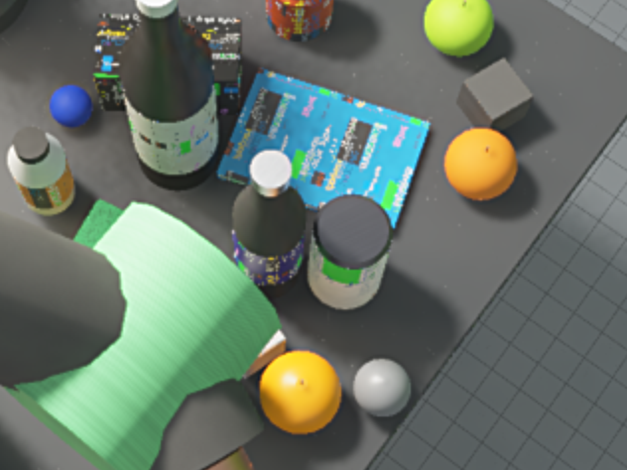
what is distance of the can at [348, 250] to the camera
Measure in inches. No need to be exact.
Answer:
42 inches
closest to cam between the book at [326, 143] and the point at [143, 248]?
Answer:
the point at [143, 248]
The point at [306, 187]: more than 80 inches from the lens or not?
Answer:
no
